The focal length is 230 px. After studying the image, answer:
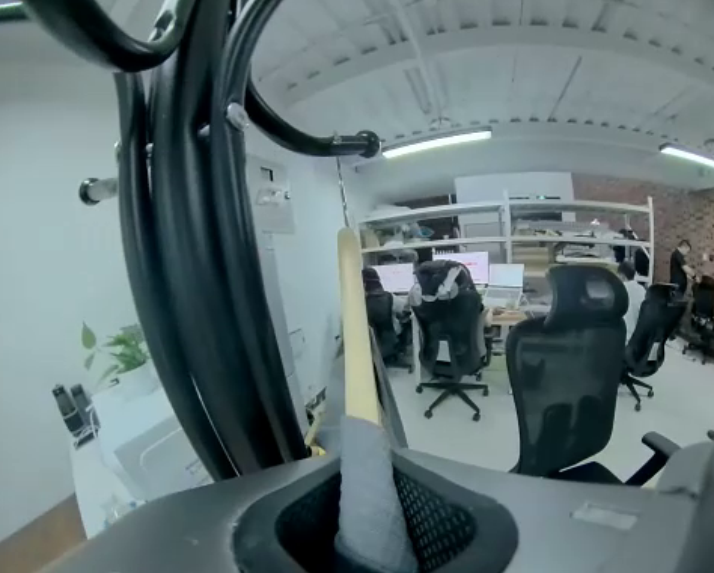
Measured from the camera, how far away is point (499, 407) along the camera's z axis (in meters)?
1.54

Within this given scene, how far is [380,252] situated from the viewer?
3127mm

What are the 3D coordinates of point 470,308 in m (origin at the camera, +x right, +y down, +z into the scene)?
(0.745, 0.127, 1.391)

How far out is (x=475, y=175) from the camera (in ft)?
10.02

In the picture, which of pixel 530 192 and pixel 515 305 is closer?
pixel 515 305

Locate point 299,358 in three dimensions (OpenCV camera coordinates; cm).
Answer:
(-47.2, 57.1, 173.1)

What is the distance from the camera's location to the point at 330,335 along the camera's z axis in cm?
223.7

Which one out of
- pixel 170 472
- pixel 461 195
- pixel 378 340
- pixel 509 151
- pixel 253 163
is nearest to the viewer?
pixel 170 472

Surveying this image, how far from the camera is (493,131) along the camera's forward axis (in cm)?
230.5

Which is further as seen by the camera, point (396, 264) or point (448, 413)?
point (396, 264)

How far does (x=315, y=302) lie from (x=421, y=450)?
1494 millimetres

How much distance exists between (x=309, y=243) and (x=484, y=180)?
2786 millimetres

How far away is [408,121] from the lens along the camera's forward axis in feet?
7.87

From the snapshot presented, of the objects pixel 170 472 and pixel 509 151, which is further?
pixel 509 151

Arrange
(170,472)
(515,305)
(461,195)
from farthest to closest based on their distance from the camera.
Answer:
(461,195) > (515,305) > (170,472)

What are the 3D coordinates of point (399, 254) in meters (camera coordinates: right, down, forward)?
(0.592, -0.456, 3.139)

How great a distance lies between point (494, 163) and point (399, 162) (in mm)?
1330

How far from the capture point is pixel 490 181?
3019mm

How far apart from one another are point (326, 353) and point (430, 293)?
4.141ft

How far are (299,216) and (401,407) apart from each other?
1887 mm

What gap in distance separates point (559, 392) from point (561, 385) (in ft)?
0.07

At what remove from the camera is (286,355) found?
3.947 feet

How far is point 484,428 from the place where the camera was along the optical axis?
135.2 centimetres
